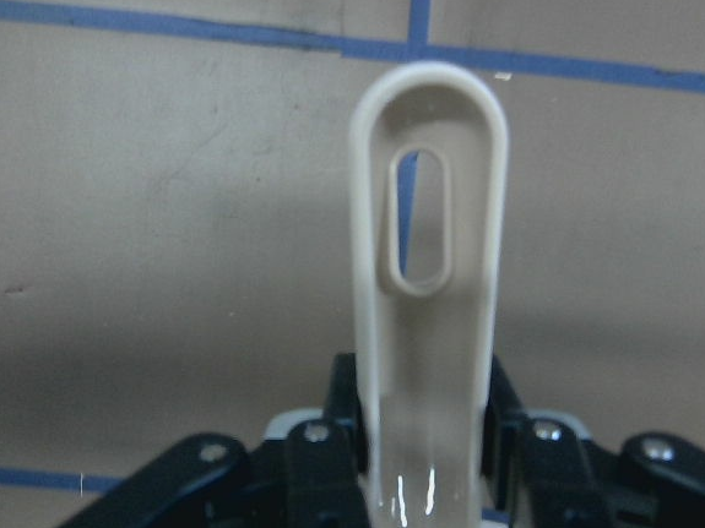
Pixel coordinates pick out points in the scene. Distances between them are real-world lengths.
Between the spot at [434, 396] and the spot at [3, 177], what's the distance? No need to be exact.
0.26 m

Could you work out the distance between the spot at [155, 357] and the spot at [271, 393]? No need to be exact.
0.06 m

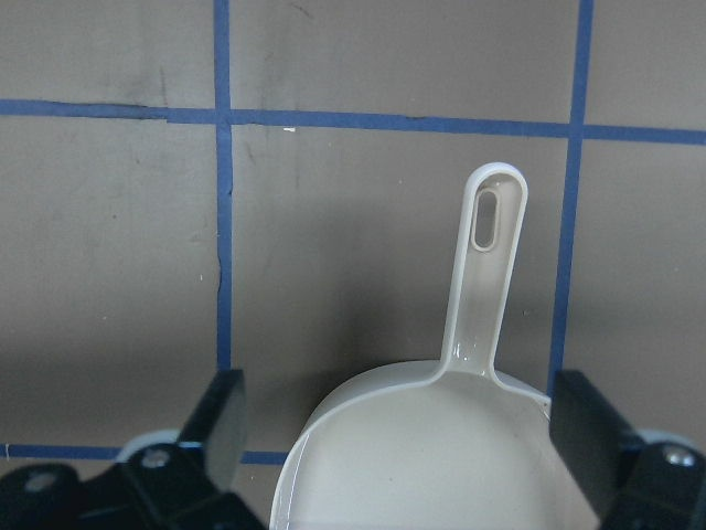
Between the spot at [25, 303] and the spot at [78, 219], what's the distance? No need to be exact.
0.07 m

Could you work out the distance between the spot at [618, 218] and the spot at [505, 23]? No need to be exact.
0.15 m

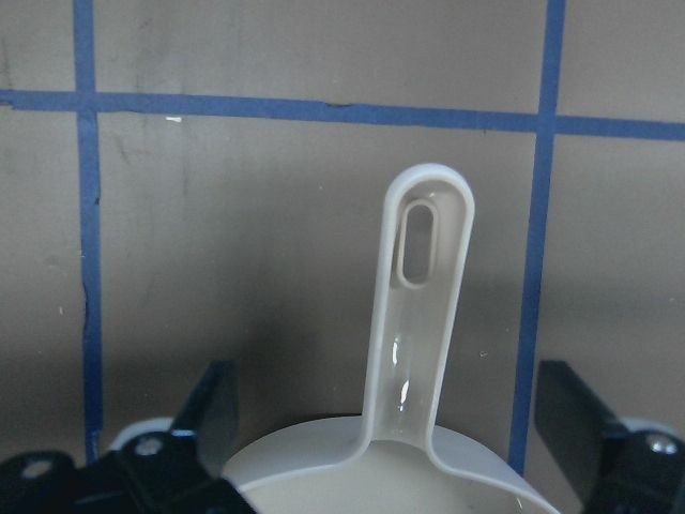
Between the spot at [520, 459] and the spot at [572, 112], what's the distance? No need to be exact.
0.19 m

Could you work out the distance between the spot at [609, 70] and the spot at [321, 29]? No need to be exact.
0.16 m

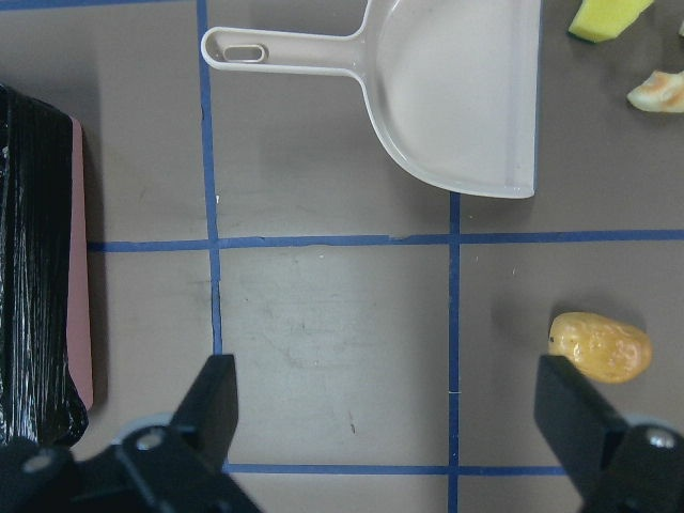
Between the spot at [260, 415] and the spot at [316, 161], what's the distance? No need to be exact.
0.26 m

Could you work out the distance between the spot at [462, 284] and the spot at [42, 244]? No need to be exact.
0.40 m

